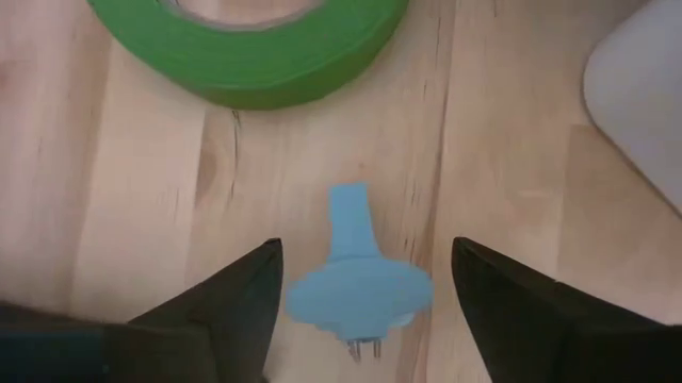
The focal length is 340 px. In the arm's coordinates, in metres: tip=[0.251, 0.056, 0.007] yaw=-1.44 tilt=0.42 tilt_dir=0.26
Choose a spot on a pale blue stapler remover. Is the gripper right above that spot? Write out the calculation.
Pale blue stapler remover: pixel (360, 297)
Where the gripper would land: (371, 252)
Gap right in the image: about -0.004 m
Gap up in the image: about -0.008 m
Image right, in the arm's axes = (cos(yaw), sin(yaw)) = (cos(-1.44), sin(-1.44)) = (0.130, -0.991)
Image up, in the arm's axes = (-sin(yaw), cos(yaw)) = (0.991, 0.130)
Move = gap right * image right + gap up * image up = -0.004 * (0.130, -0.991) + (-0.008) * (0.991, 0.130) = (-0.008, 0.003) m
New position = tip + move = (0.251, 0.056) + (-0.008, 0.003) = (0.243, 0.059) m
Distance to move = sqrt((-0.008)^2 + 0.003^2) = 0.009 m
Lined up (within 0.02 m)? 0.009 < 0.02, so yes
